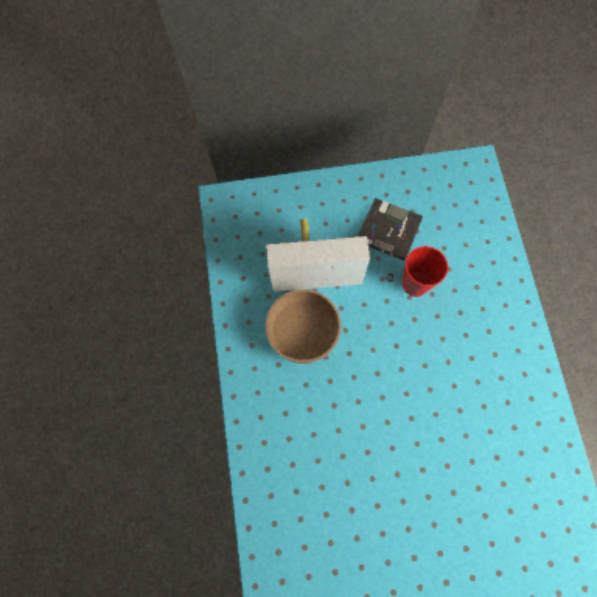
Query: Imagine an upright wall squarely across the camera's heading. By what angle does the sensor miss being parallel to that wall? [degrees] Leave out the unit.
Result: 73
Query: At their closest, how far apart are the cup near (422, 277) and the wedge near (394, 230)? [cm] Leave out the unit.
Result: 2.3
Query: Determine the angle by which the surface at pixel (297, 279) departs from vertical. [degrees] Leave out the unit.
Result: 0
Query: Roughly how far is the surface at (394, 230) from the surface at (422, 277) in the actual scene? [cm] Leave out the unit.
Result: 11.5
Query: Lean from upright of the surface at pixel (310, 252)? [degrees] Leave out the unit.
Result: 90
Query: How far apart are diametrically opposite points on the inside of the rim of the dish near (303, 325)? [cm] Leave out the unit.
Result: 13.4
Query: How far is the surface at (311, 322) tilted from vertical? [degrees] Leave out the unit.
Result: 90
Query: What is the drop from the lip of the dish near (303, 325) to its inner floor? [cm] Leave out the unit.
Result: 4.7
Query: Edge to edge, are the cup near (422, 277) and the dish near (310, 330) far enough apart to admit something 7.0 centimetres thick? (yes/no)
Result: yes
